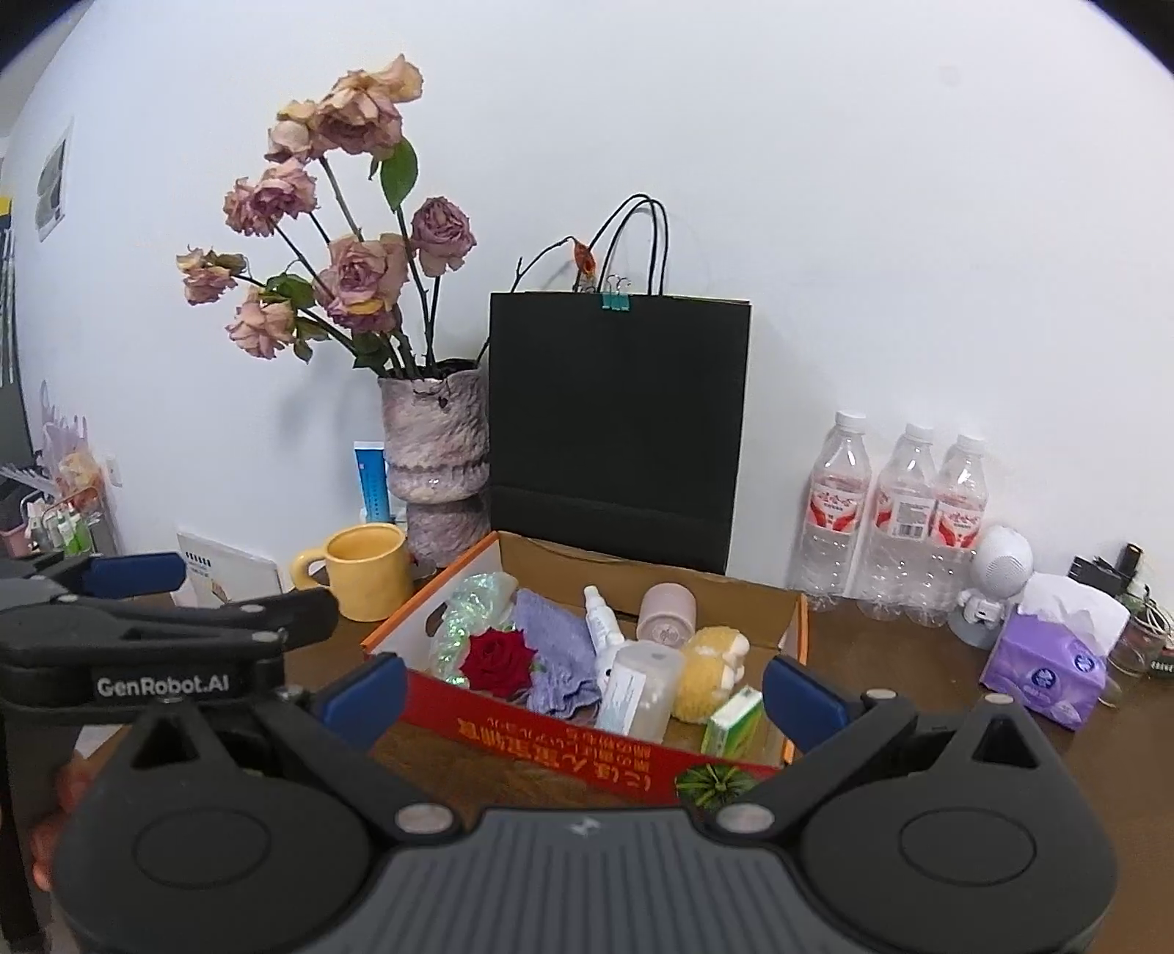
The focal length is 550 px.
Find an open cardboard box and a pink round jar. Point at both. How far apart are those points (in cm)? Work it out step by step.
Open cardboard box: pixel (513, 726), depth ≈ 37.2 cm
Pink round jar: pixel (666, 613), depth ≈ 49.8 cm
Gap across the image ≈ 14.1 cm
Depth gap = 49.8 - 37.2 = 12.6 cm
Total distance = sqrt(gap across the image^2 + depth gap^2) = sqrt(14.1^2 + 12.6^2) = 18.9 cm
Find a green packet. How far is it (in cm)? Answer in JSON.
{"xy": [731, 722], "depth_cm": 34.9}
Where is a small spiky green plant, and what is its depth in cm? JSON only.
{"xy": [715, 781], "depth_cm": 32.7}
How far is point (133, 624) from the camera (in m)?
0.102
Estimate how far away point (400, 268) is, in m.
0.450
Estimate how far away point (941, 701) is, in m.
0.440
